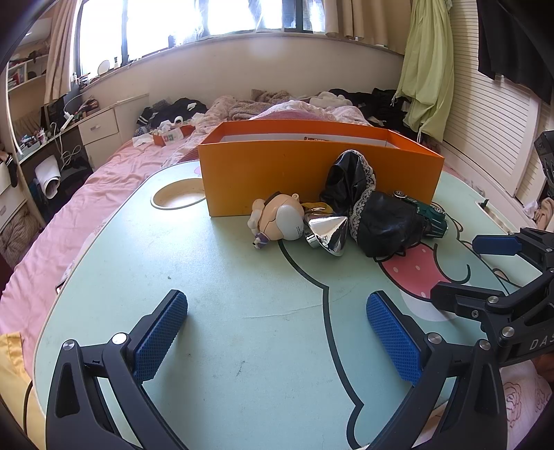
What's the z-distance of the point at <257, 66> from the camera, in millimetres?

Roughly 1052 mm from the viewpoint.

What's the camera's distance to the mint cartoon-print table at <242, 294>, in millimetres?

Looks like 122 mm.

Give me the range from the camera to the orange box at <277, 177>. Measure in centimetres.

16.2 cm.

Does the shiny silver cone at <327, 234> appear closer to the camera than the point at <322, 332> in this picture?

Nope

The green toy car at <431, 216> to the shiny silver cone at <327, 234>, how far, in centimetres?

Approximately 10.1 cm.

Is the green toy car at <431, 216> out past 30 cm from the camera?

Nope

